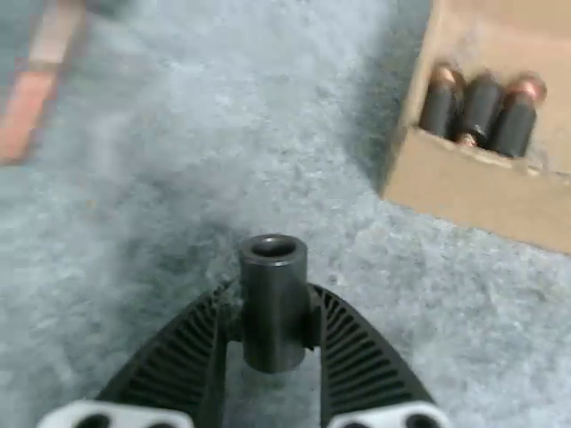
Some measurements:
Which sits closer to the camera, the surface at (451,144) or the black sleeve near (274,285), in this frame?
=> the black sleeve near (274,285)
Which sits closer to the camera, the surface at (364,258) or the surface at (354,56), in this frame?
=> the surface at (364,258)
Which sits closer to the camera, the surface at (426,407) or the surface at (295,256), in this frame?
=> the surface at (426,407)
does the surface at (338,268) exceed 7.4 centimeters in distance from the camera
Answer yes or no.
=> yes
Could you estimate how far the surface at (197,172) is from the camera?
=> about 19.4 centimeters
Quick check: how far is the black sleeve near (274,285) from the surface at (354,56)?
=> about 19.0 centimeters
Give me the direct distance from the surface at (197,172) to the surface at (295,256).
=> about 10.7 centimeters
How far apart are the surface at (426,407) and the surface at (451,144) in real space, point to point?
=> about 9.4 centimeters
